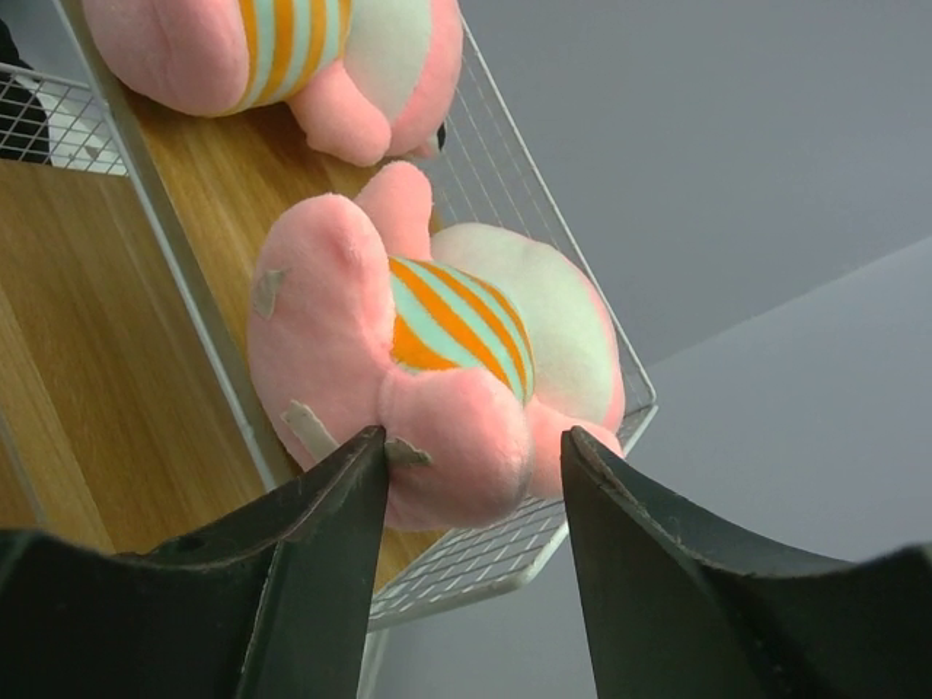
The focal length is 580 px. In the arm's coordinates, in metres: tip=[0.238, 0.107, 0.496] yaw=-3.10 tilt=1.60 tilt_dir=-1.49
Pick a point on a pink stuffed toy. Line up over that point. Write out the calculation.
Pink stuffed toy: at (364, 72)
Where the gripper would land: (92, 620)
Gap right in the picture ~ -0.051 m (as if seen from straight overhead; perspective puts the point's pixel right of the landing spot)
Gap up in the picture ~ 0.158 m
Picture right, in the arm's axes = (cos(yaw), sin(yaw)) = (cos(-3.10), sin(-3.10)) = (-0.999, -0.042)
Picture up, in the arm's axes = (-sin(yaw), cos(yaw)) = (0.042, -0.999)
Move = gap right * picture right + gap up * picture up = -0.051 * (-0.999, -0.042) + 0.158 * (0.042, -0.999) = (0.058, -0.156) m
Goal = tip + move = (0.238, 0.107) + (0.058, -0.156) = (0.296, -0.049) m
Length of the move = sqrt(0.058**2 + (-0.156)**2) = 0.166 m
Lined up to begin with (within 0.02 m)? 0.166 >= 0.02, so no
